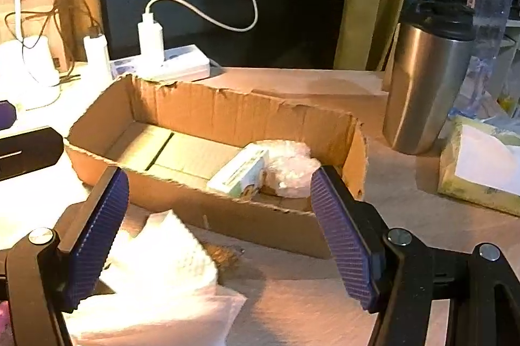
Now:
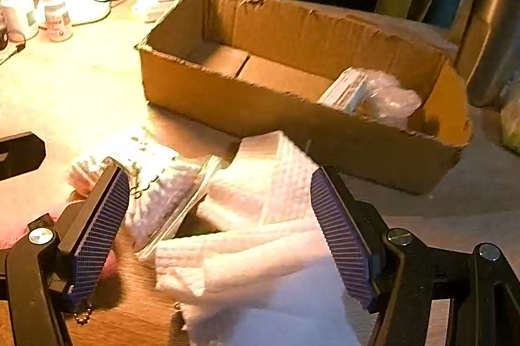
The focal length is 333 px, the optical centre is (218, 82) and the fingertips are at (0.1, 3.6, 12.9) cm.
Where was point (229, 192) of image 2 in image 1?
[125, 265]
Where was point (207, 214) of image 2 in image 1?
[106, 280]
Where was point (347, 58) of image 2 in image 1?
[258, 129]
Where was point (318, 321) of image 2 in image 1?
out of view
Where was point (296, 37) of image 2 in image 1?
[210, 114]
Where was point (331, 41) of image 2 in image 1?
[241, 115]
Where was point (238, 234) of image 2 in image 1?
[131, 296]
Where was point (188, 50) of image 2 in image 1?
[114, 136]
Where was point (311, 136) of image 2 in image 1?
[205, 212]
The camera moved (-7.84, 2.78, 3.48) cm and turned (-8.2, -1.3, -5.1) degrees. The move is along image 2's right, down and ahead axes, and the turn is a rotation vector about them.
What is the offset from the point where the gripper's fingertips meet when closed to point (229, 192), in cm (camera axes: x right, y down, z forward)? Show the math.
In image 1: (125, 265)
Lens distortion: too large to triangulate
Depth ≈ 19.2 cm
Right of the camera ≈ 0.7 cm
Down from the camera ≈ 6.6 cm
Offset = (right, down, depth) − fingertips = (0.7, 6.6, 19.2) − (0.1, 3.6, 12.9) = (0.6, 3.0, 6.3) cm
Between the fingers? no
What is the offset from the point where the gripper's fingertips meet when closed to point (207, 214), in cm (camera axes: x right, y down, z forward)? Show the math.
In image 1: (106, 280)
Lens distortion: too large to triangulate
Depth ≈ 18.5 cm
Right of the camera ≈ -0.7 cm
Down from the camera ≈ 7.8 cm
Offset = (right, down, depth) − fingertips = (-0.7, 7.8, 18.5) − (0.1, 3.6, 12.9) = (-0.8, 4.2, 5.6) cm
Between the fingers? no
